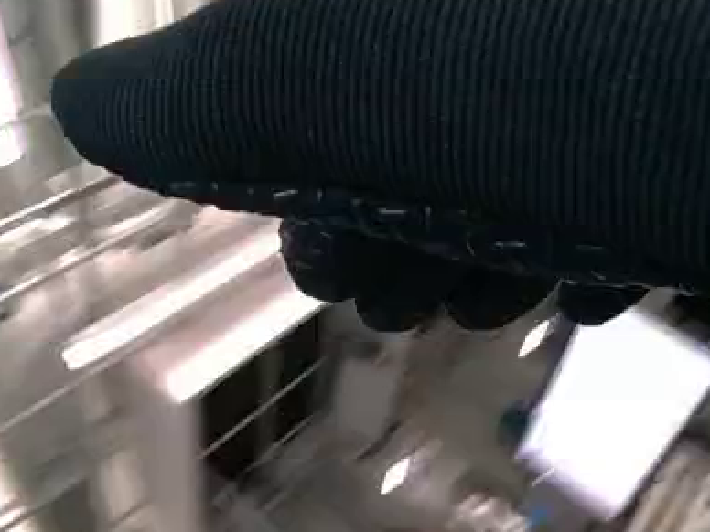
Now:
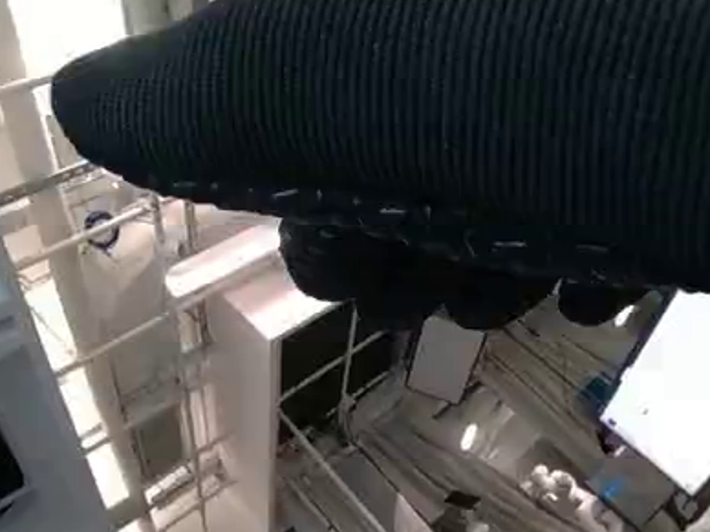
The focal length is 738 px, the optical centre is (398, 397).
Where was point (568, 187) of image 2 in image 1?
on the gripper
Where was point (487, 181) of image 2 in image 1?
on the gripper
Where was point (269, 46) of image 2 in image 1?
on the gripper
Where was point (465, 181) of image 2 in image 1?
on the gripper
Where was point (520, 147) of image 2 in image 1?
on the gripper
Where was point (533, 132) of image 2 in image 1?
on the gripper
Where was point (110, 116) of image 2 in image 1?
on the gripper
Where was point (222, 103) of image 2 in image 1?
on the gripper
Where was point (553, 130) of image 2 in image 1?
on the gripper
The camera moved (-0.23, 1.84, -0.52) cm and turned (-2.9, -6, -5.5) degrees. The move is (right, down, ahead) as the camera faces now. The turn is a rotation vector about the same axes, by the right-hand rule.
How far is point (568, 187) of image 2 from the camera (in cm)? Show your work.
Same point in image 1: it moves with the camera, so can't triangulate
Depth by eye ≈ 6.1 cm
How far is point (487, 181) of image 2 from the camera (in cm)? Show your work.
Same point in image 1: it moves with the camera, so can't triangulate
Depth by eye ≈ 6.3 cm
